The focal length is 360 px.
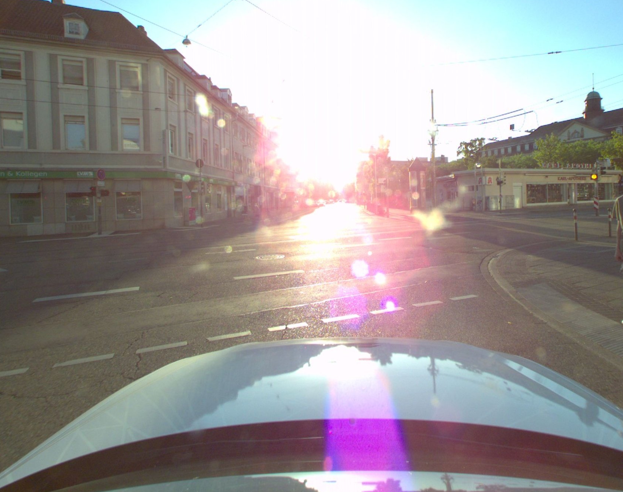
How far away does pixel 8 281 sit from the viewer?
8234 mm

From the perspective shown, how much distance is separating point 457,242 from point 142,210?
1990cm

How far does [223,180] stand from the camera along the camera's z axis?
33939 millimetres

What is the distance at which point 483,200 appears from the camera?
104 feet

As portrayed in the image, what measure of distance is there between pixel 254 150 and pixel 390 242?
39097mm

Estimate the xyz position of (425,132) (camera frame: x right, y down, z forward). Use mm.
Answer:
(10041, -9695, 29433)

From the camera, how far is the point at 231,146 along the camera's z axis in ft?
124

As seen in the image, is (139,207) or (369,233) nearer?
(369,233)

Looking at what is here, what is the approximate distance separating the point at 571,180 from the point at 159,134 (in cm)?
4057

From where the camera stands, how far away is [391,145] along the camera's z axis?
37.8 metres

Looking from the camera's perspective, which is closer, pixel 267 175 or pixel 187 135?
pixel 187 135

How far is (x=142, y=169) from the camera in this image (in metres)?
23.5

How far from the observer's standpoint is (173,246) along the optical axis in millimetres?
13534

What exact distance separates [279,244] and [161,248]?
4.19 m

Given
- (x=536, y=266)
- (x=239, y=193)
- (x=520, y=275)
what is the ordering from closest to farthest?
(x=520, y=275) → (x=536, y=266) → (x=239, y=193)

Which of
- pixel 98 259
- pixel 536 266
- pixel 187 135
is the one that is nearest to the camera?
pixel 536 266

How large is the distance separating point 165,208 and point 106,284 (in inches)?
713

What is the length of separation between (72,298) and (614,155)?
58724 millimetres

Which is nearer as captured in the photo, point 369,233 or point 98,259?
point 98,259

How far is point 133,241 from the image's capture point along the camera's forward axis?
16096 mm

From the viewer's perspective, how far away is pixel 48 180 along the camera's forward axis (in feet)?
72.7

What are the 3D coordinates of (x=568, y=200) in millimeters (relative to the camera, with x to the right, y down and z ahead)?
(28425, -4878, 36759)

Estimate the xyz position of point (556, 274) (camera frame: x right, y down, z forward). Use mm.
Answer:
(4636, 534, 6473)
